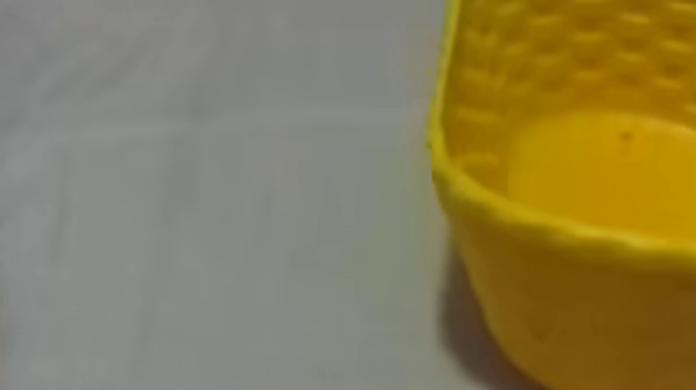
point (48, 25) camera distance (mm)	567
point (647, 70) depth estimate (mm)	429
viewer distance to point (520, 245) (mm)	258
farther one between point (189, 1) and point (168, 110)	point (189, 1)
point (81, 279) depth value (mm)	386
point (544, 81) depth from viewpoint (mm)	437
